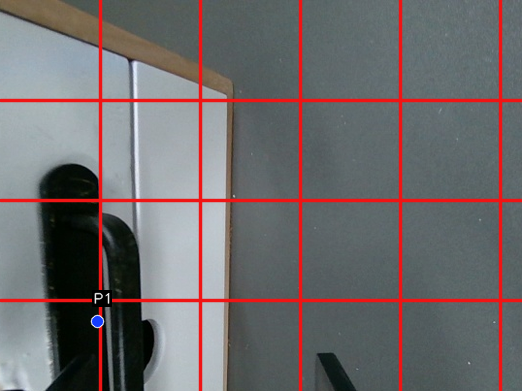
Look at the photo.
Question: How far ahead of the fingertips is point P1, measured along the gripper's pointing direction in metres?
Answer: Around 0.016 m

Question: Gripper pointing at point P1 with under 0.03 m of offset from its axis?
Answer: No

